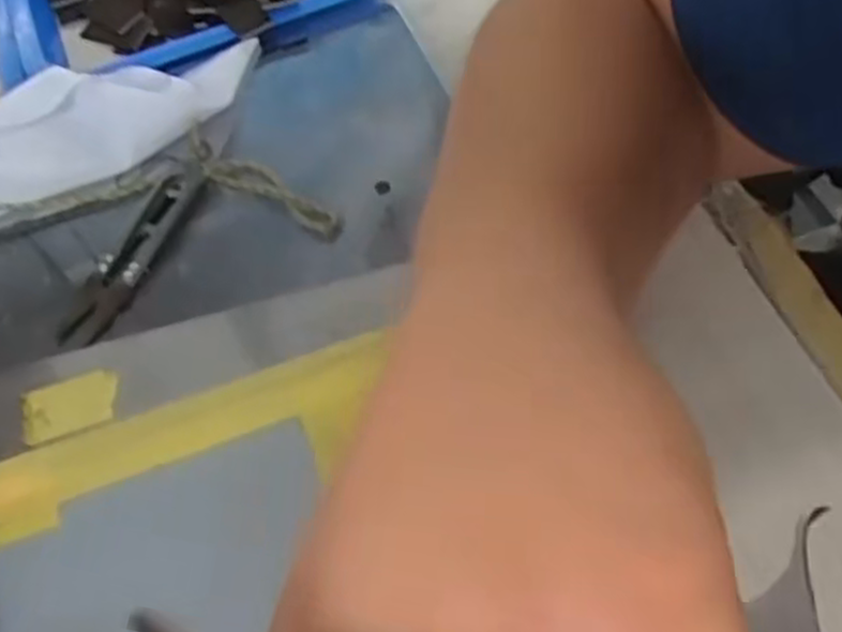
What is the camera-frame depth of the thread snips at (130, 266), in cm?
37.6
